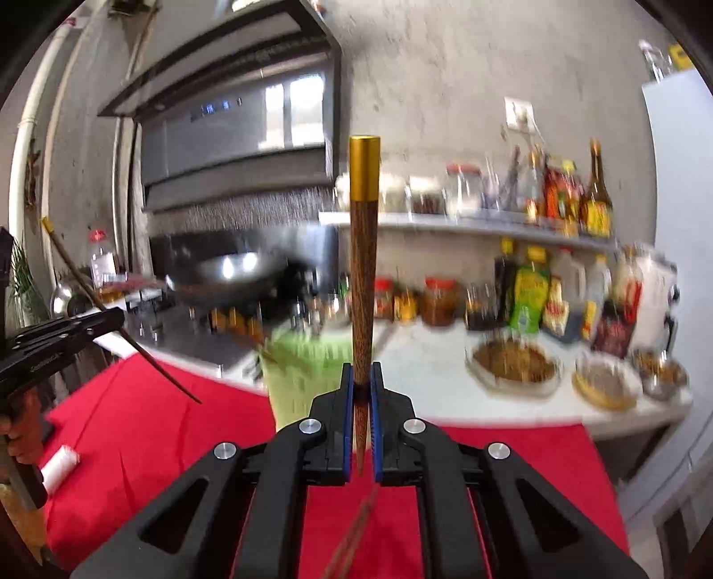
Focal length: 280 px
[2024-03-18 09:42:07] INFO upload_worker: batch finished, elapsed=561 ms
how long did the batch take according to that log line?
the batch took 561 ms.

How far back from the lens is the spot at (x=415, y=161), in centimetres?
67.0 cm

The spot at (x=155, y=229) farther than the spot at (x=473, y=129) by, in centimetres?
37.1 cm

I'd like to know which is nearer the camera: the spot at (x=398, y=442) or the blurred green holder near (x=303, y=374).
The spot at (x=398, y=442)

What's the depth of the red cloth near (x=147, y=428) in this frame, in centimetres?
32.8 cm

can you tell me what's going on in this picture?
a black gripper holds a wooden chopstick with a gold end over a red-covered table, in a kitchen with a wok, a range hood and lots of bottles and jars.

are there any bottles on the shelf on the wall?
yes, there are

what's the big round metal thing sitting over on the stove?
a wok

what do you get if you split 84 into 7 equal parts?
each part would be 12.

